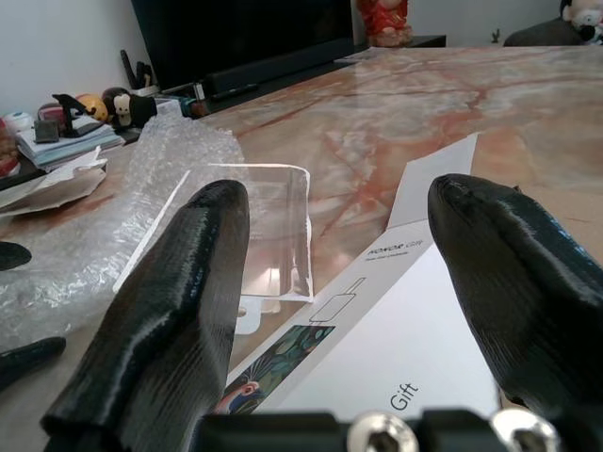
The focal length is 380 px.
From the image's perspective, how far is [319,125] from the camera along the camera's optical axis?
0.49m

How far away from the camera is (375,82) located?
644 millimetres

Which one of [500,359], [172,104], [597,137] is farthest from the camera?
[172,104]

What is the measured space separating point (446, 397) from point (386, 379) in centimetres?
1.9

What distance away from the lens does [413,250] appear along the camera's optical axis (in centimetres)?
19.2

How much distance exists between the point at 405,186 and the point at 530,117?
238 mm

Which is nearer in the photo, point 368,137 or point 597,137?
point 597,137

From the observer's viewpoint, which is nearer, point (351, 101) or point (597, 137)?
point (597, 137)

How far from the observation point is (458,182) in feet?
0.28

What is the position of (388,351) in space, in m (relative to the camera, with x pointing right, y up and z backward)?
(0.032, -0.048, -0.139)

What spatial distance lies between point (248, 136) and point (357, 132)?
5.60 inches

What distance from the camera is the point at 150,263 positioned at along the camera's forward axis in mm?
62

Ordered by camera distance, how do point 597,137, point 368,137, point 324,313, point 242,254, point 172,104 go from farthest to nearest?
point 172,104 > point 368,137 > point 597,137 > point 324,313 > point 242,254

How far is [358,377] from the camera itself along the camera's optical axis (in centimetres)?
13.3

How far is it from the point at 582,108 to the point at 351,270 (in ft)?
1.18

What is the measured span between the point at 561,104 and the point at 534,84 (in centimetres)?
9.5

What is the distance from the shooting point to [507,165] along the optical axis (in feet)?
1.05

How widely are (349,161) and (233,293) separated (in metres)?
0.31

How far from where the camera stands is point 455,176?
0.292 ft

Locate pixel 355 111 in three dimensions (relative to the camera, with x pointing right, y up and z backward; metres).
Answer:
(0.076, 0.147, -0.519)

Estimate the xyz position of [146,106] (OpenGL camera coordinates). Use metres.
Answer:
(-0.462, 0.343, -1.161)

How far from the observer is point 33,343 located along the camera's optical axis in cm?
20.3
